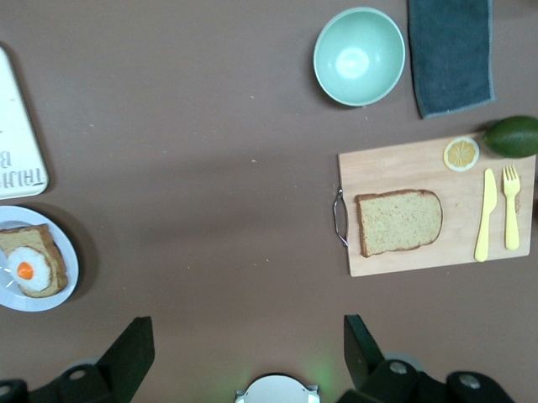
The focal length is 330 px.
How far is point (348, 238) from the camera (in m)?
0.603
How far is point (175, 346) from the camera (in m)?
0.690
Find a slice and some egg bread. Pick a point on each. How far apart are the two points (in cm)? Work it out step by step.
Slice: pixel (400, 220), depth ≈ 58.8 cm
Egg bread: pixel (36, 237), depth ≈ 57.7 cm
Difference in the image plane ≈ 65.5 cm
Depth difference = 58.8 - 57.7 = 1.1 cm
Straight-line distance = √(difference in the image plane² + depth difference²) = √(65.5² + 1.1²) = 65.5 cm
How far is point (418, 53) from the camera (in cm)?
51.7
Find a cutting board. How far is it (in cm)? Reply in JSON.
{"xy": [414, 165], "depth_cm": 56.0}
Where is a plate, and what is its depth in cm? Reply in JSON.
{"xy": [13, 216], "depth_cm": 58.6}
